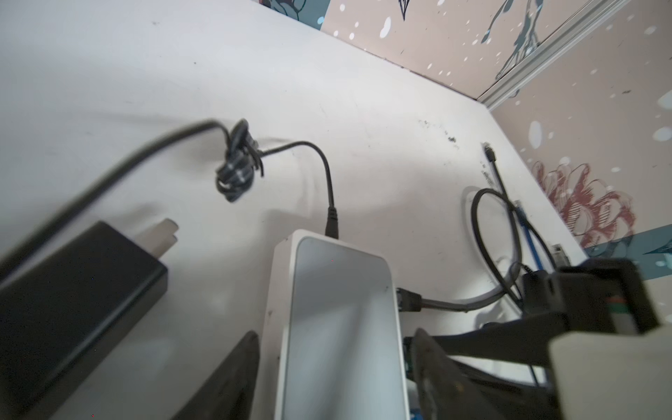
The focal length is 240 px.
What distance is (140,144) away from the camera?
12.4 cm

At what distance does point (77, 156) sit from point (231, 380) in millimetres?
117

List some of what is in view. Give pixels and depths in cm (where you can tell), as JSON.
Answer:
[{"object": "black power adapter", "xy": [72, 302], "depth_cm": 6.4}, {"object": "bundled cord", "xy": [236, 163]}, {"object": "white switch", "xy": [341, 309]}]

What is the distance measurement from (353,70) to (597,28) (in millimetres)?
626

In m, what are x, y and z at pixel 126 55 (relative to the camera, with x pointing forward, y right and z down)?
(0.143, -0.127, -0.085)

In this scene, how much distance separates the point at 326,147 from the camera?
8.07 inches

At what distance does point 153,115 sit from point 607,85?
81.5cm

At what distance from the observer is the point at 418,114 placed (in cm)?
35.4

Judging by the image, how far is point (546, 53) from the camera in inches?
22.53

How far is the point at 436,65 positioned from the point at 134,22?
1.731 feet

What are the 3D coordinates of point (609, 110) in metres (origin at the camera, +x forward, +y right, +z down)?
(0.511, 0.598, -0.191)

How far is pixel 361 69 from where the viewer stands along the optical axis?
0.318 meters

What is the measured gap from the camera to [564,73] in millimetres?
561

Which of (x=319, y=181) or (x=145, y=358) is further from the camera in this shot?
(x=319, y=181)

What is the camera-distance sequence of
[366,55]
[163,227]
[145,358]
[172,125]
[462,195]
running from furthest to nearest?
[366,55], [462,195], [172,125], [163,227], [145,358]

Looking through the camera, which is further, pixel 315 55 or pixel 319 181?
pixel 315 55

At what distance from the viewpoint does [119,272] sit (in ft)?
0.236

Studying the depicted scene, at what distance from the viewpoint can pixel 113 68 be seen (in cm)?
13.5
